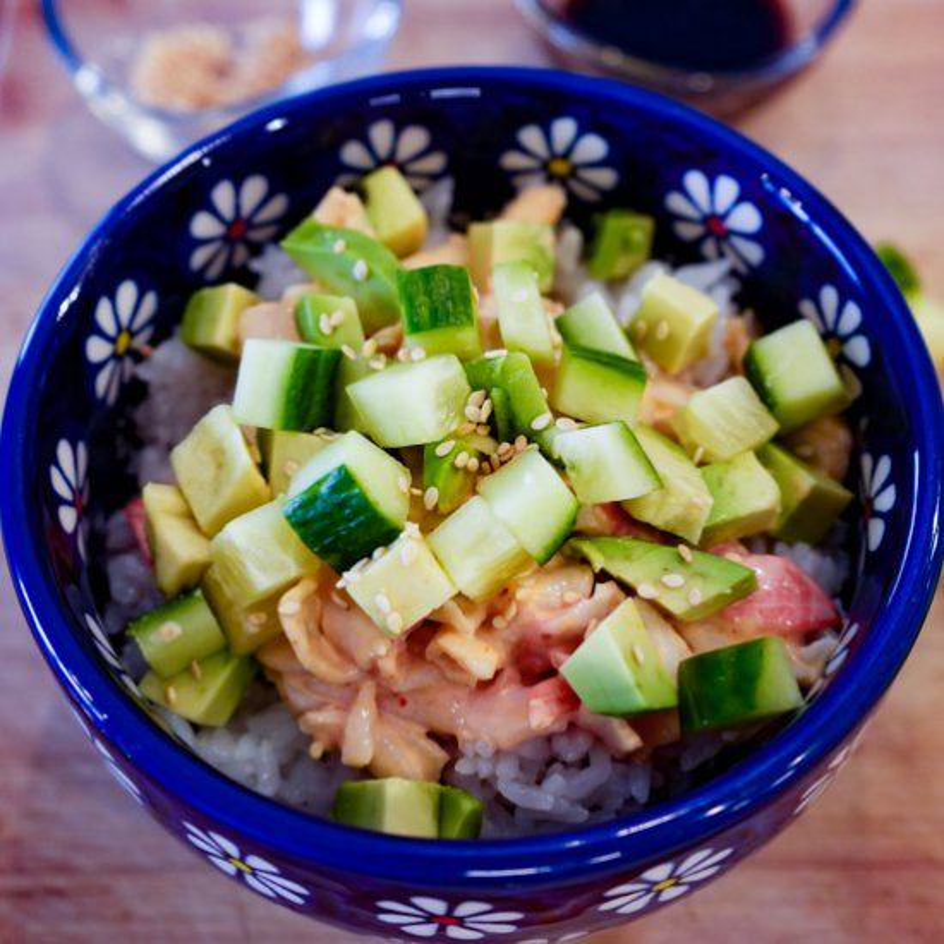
The camera depth at the diced avocado at (670, 574) is 28.6 centimeters.
The real-world distance between the diced avocado at (670, 574) and point (28, 726) is approximately 12.0 centimeters.
Looking through the camera, point (28, 726) is about 33.5 centimeters away.
